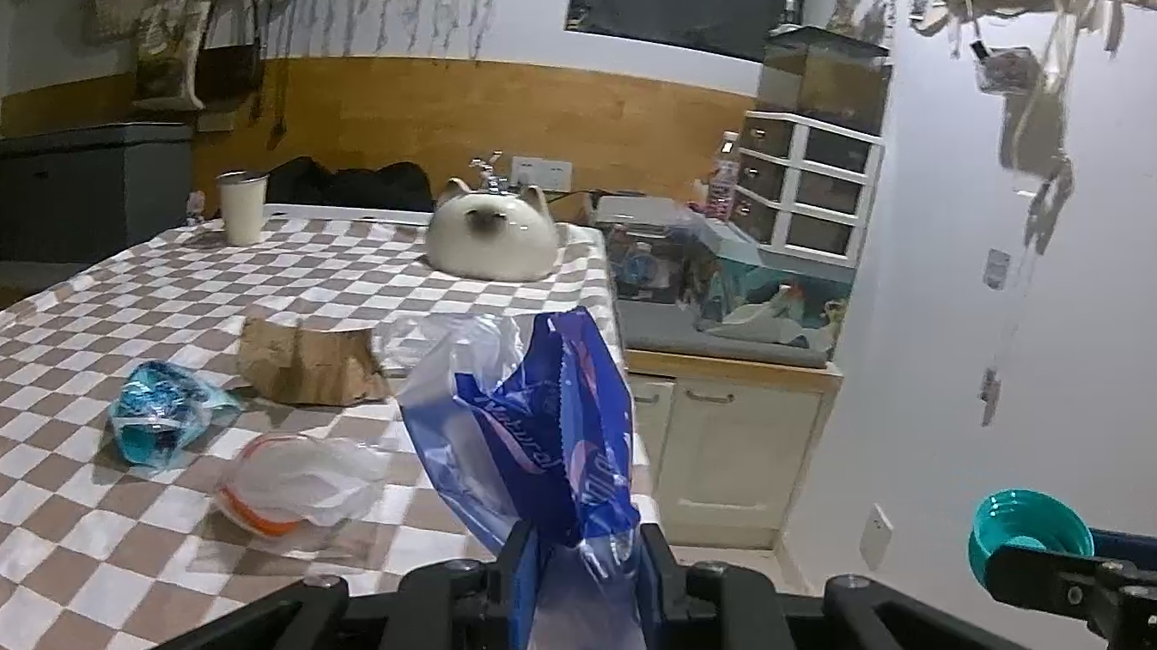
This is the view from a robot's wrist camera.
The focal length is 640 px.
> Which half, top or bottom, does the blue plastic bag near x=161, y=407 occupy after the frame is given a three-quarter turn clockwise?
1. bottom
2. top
1
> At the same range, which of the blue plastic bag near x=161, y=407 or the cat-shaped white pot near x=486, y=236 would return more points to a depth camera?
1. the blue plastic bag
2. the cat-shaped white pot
2
